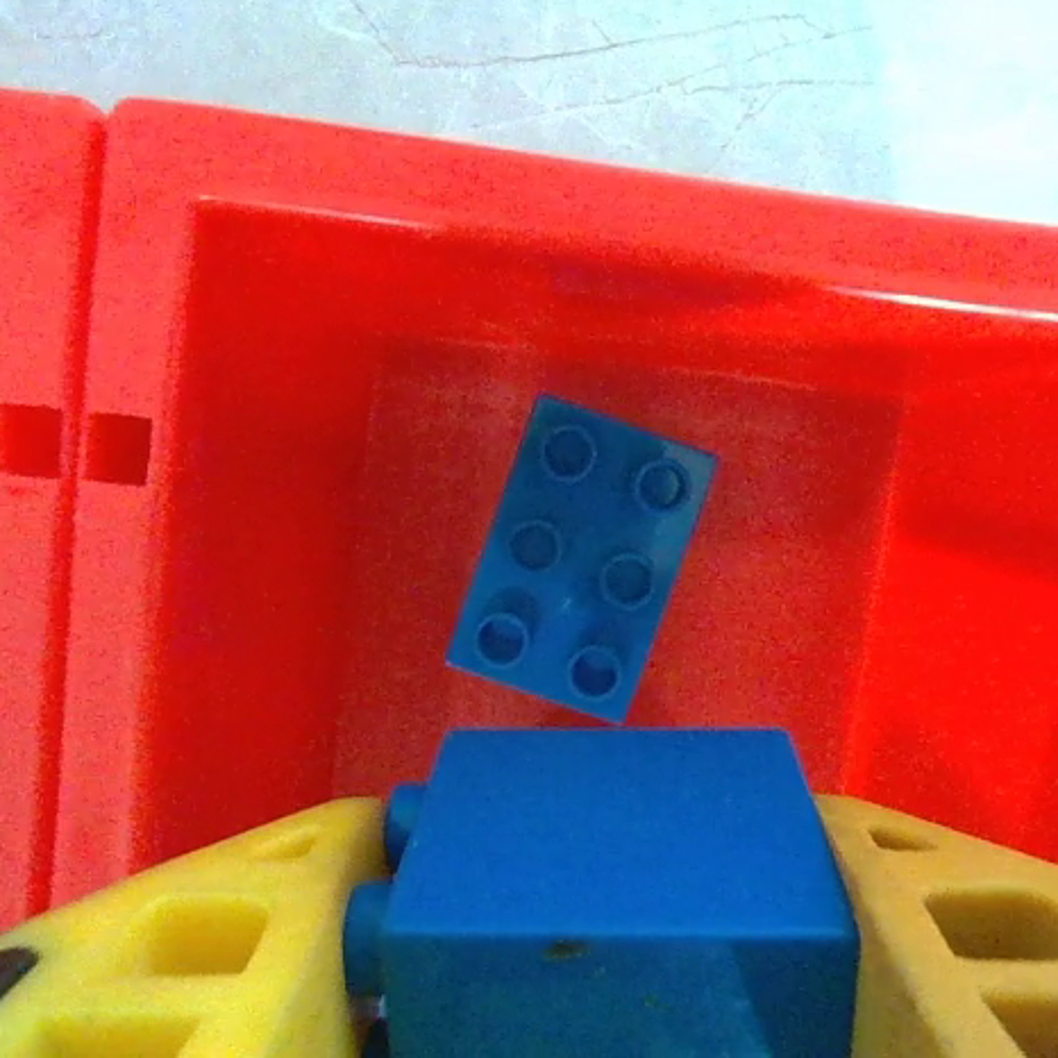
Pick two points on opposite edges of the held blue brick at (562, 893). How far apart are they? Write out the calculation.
Physical size ≈ 3.6 cm
Edges: (389, 893), (843, 893)
Apparent size = 843 - 389 = 454 px
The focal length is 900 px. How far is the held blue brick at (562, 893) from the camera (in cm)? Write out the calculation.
Distance = focal length · physical size / apparent size = 900 · 3.6 / 454 = 7.1 cm
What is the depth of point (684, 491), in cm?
14.3
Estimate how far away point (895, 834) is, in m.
0.08
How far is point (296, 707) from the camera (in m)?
0.14
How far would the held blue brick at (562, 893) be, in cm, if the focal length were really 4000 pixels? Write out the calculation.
Distance = focal length · physical size / apparent size = 4000 · 3.6 / 454 = 31.7 cm
